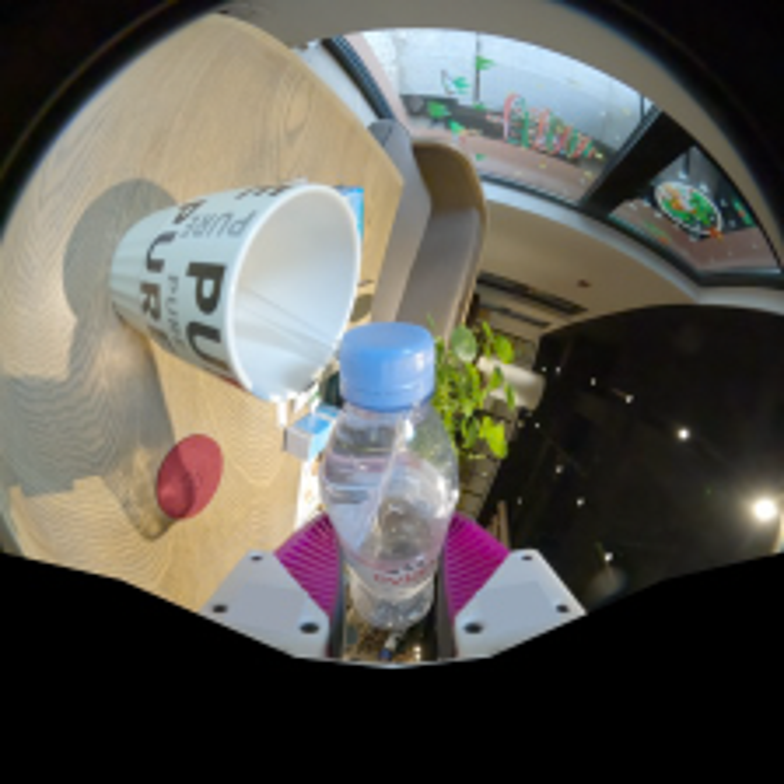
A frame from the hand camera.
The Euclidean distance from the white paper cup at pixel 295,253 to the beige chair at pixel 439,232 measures 133.6 centimetres.
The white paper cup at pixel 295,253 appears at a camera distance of 13.8 centimetres.
